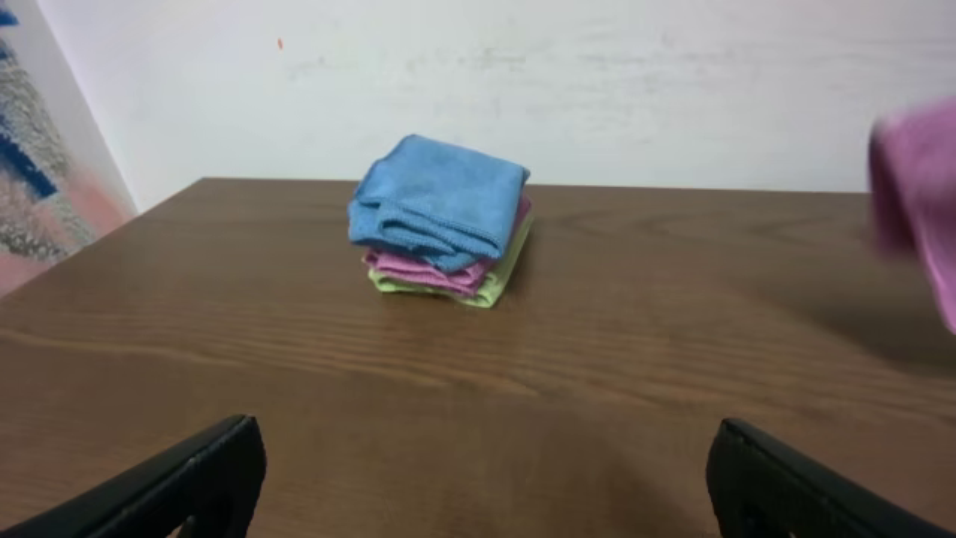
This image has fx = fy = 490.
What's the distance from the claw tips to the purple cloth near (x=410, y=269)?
30.2 cm
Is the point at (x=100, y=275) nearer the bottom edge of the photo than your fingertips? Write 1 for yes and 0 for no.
0
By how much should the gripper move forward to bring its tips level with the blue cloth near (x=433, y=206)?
28.9 cm
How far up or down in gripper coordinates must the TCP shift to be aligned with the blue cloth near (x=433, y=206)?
5.0 cm down
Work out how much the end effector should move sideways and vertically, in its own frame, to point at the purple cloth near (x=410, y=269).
5.7 cm to the left, 9.9 cm down
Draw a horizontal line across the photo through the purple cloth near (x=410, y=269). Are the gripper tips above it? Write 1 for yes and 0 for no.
0
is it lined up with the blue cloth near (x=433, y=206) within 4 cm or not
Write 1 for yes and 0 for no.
0
